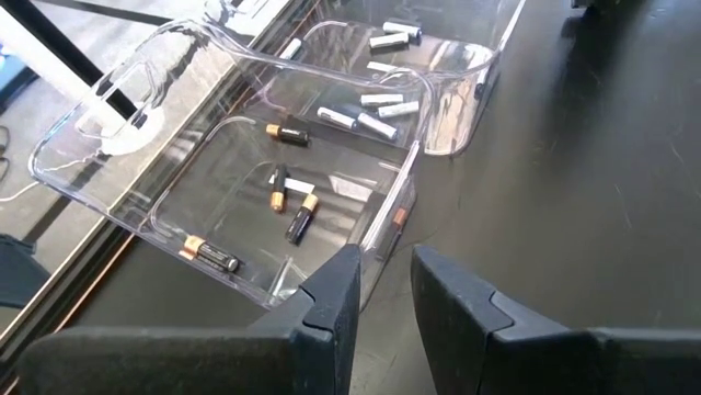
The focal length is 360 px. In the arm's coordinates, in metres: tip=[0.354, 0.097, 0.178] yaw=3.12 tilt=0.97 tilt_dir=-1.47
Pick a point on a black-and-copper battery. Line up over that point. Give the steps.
Black-and-copper battery: at (300, 223)
Where the gripper would land: (412, 364)
Error right in the picture ≈ -0.082 m
Error up in the picture ≈ 0.109 m
Picture right, in the arm's axes = (cos(yaw), sin(yaw)) = (cos(3.12), sin(3.12)) = (-1.000, 0.022)
Picture up, in the arm's axes = (-sin(yaw), cos(yaw)) = (-0.022, -1.000)
Move = error right * picture right + error up * picture up = -0.082 * (-1.000, 0.022) + 0.109 * (-0.022, -1.000) = (0.080, -0.111) m
Goal = tip + move = (0.354, 0.097) + (0.080, -0.111) = (0.434, -0.014) m
Distance to move = sqrt(0.080^2 + (-0.111)^2) = 0.137 m
Lined up already (within 0.02 m)? 0.137 >= 0.02, so no
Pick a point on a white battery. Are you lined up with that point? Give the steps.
White battery: at (380, 127)
Where the gripper would land: (412, 364)
Error right in the picture ≈ -0.009 m
Error up in the picture ≈ 0.198 m
Picture right, in the arm's axes = (cos(yaw), sin(yaw)) = (cos(3.12), sin(3.12)) = (-1.000, 0.022)
Picture up, in the arm's axes = (-sin(yaw), cos(yaw)) = (-0.022, -1.000)
Move = error right * picture right + error up * picture up = -0.009 * (-1.000, 0.022) + 0.198 * (-0.022, -1.000) = (0.005, -0.198) m
Goal = tip + move = (0.354, 0.097) + (0.005, -0.198) = (0.359, -0.101) m
Distance to move = sqrt(0.005^2 + (-0.198)^2) = 0.198 m
Lined up (within 0.02 m)? 0.198 >= 0.02, so no
